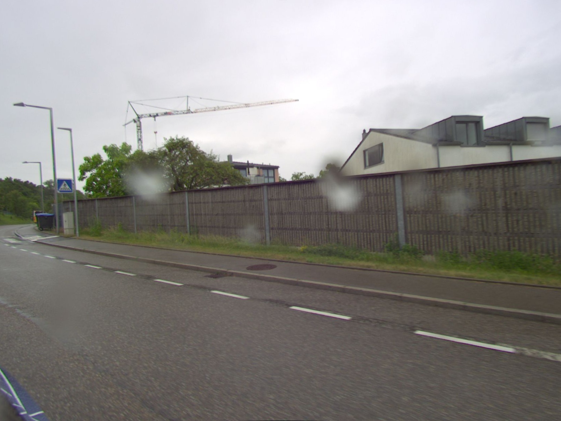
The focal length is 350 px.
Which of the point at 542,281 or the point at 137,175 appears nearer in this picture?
the point at 542,281

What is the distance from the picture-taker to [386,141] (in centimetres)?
2148

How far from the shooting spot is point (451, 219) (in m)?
8.53

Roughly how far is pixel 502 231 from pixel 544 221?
800 millimetres

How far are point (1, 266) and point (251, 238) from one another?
801 centimetres

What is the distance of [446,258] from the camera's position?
8532 millimetres

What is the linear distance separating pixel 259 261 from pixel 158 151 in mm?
12092

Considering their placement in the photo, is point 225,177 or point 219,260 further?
point 225,177

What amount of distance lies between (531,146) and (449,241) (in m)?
15.1

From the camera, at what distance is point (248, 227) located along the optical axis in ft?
43.5

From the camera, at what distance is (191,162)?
842 inches

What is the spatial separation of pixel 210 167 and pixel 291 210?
932cm

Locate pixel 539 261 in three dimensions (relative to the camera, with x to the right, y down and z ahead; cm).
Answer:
(544, 105, 726)

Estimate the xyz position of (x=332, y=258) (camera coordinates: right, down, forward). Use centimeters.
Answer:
(145, 132, 977)

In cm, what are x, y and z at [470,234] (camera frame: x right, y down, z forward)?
(453, 55, 828)

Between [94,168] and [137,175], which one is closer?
[137,175]

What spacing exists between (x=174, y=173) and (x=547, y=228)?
1743cm

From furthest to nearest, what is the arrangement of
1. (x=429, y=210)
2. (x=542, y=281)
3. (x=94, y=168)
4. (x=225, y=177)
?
(x=94, y=168), (x=225, y=177), (x=429, y=210), (x=542, y=281)

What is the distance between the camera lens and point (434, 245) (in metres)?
8.79

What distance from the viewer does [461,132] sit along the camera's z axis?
19838 mm

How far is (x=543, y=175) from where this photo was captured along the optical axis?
7.29 m

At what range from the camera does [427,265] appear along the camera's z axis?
8.40 metres

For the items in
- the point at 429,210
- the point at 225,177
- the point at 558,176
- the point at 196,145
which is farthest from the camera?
the point at 196,145
